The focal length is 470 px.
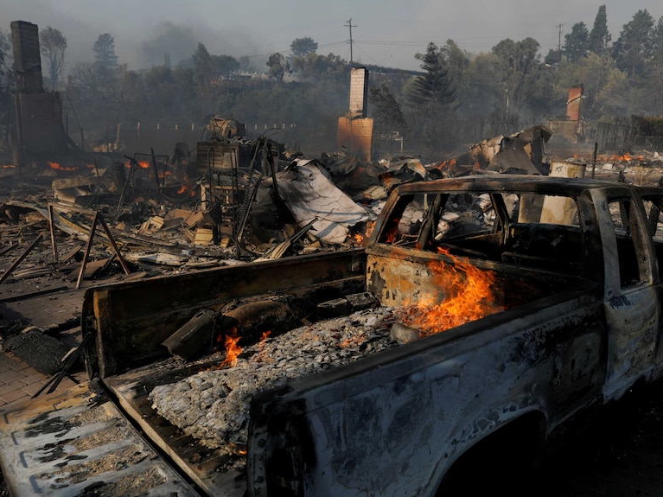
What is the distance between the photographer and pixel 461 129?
46.6m

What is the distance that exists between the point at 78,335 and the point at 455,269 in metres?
4.84

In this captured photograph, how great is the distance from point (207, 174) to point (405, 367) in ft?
54.7

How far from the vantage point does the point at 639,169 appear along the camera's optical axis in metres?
23.2

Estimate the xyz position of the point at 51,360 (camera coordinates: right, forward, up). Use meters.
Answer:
(-2.97, 4.98, -1.18)

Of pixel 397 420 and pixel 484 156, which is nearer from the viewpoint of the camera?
pixel 397 420

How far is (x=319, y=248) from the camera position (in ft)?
34.4

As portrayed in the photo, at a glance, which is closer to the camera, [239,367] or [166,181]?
[239,367]

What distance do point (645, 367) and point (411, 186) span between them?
205 cm

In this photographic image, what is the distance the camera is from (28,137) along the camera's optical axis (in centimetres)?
2737

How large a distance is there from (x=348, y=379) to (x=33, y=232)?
1279cm

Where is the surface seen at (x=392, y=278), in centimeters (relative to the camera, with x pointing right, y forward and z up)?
(52, 400, -26)

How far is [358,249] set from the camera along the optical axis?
167 inches

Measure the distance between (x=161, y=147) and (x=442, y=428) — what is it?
36.3 meters

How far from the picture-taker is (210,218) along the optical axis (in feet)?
39.2

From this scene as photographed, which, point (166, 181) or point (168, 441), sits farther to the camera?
point (166, 181)

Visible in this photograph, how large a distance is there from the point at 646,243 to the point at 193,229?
424 inches

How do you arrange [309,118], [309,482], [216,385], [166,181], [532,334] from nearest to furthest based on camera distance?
[309,482] < [532,334] < [216,385] < [166,181] < [309,118]

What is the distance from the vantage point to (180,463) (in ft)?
6.97

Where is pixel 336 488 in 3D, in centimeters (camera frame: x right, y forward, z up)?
(2, 153, -78)

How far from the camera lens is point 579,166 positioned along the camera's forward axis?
9.04 m

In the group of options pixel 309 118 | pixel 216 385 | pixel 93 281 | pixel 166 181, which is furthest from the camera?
pixel 309 118

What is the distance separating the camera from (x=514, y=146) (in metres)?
23.3
